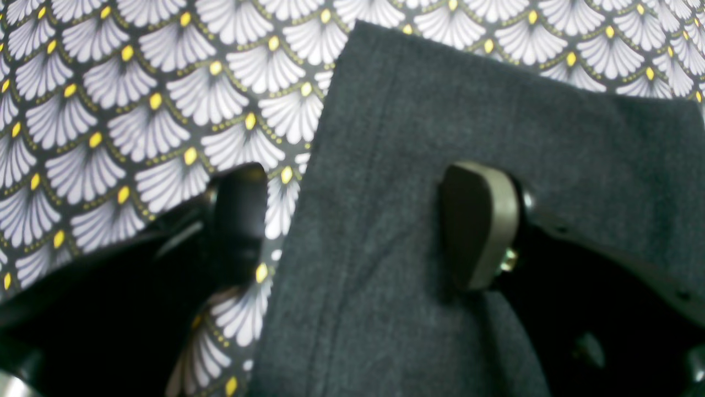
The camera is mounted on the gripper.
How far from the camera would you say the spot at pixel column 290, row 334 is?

Estimated at 10.8 cm.

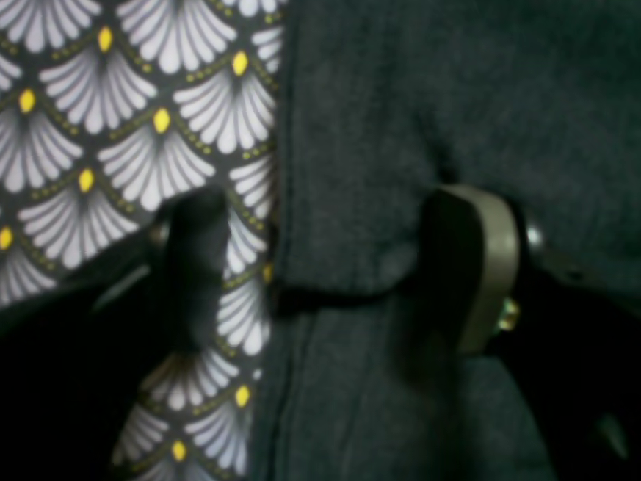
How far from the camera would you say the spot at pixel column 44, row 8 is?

Estimated at 10.7 cm.

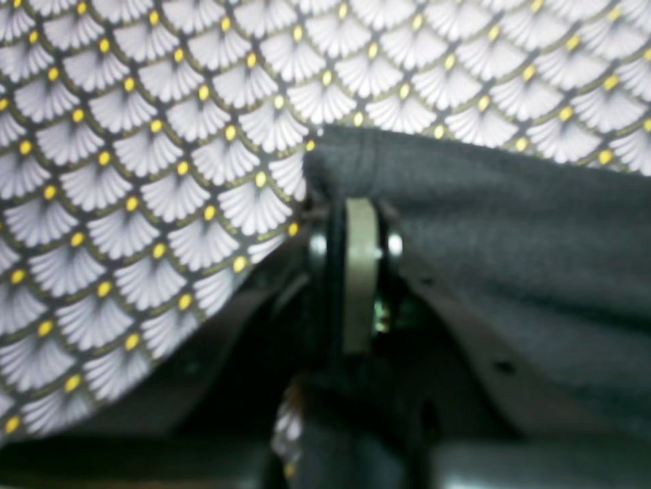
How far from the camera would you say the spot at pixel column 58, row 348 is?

Estimated at 16.3 cm.

